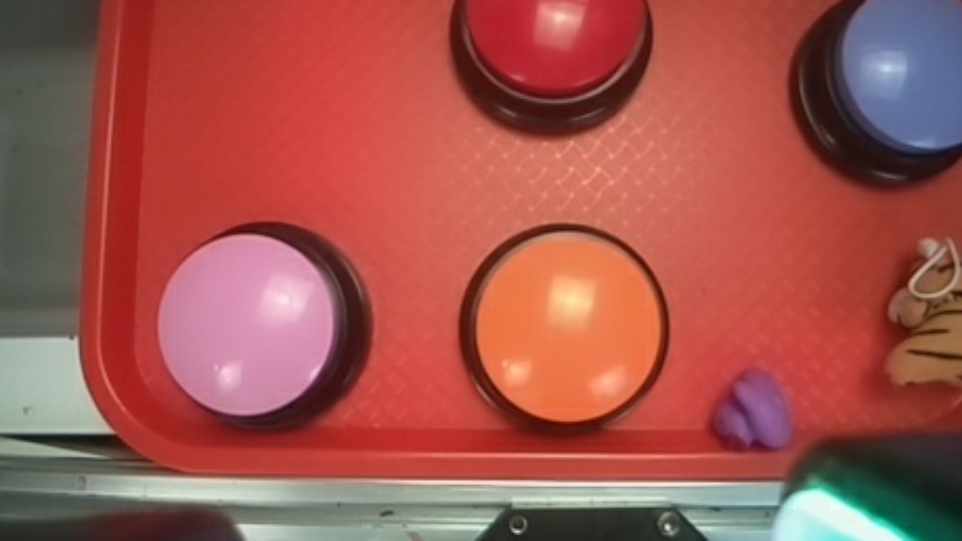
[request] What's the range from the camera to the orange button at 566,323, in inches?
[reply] 10.2 in
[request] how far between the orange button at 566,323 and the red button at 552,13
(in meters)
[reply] 0.121 m
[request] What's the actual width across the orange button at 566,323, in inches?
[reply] 3.1 in
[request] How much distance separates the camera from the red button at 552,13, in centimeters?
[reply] 26.9 cm
